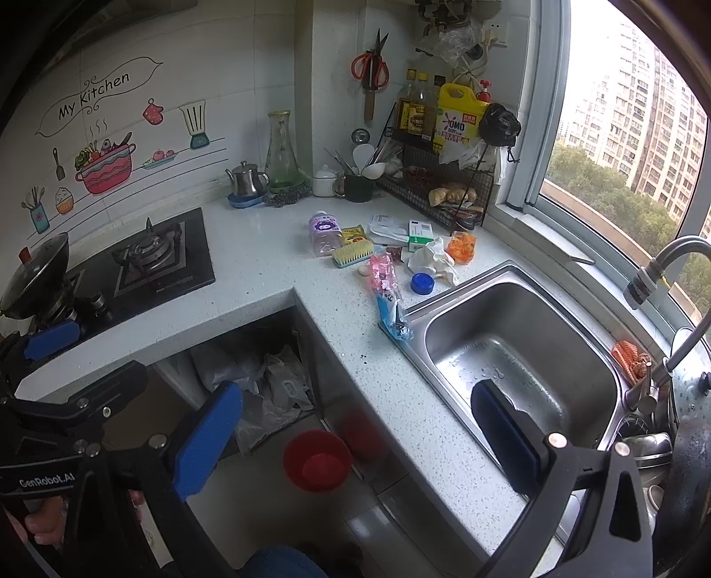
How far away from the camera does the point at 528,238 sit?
61.3 centimetres

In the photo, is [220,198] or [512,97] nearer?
[512,97]

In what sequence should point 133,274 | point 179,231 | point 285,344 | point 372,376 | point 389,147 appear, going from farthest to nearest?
point 285,344, point 389,147, point 179,231, point 133,274, point 372,376

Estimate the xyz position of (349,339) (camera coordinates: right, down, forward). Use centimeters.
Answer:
(-1.2, 5.9, 42.9)

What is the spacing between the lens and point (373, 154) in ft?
2.454

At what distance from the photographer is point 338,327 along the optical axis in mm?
446

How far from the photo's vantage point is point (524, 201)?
64.4cm

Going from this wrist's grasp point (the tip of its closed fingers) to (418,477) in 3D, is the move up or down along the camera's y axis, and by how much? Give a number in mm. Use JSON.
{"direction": "down", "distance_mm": 186}

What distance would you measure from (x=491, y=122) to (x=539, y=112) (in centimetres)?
17.7

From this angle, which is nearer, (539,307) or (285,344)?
(539,307)

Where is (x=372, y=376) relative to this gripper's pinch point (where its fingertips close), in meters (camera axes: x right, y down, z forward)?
(0.023, 0.070, 0.255)

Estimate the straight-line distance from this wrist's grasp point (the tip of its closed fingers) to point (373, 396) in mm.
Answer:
250

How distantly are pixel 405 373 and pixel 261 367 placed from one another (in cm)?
60.6

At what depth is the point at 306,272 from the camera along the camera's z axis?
54.2 centimetres

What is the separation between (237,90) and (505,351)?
1121mm

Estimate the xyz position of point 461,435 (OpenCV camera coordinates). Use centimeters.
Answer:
(14.3, 18.0, 31.7)

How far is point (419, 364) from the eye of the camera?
39.3cm

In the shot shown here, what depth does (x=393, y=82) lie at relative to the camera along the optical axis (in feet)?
2.151

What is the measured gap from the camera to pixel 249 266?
0.549m

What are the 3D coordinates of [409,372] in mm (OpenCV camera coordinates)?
(79, 104, 389)

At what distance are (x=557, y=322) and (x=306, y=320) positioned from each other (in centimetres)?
56.0

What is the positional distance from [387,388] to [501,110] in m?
0.680

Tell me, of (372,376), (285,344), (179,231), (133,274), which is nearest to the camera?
(372,376)

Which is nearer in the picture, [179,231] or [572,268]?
[572,268]

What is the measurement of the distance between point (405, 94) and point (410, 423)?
882 mm

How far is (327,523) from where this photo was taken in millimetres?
792

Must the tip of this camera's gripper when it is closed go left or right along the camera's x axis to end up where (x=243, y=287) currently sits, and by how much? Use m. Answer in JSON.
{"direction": "left", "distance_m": 0.224}
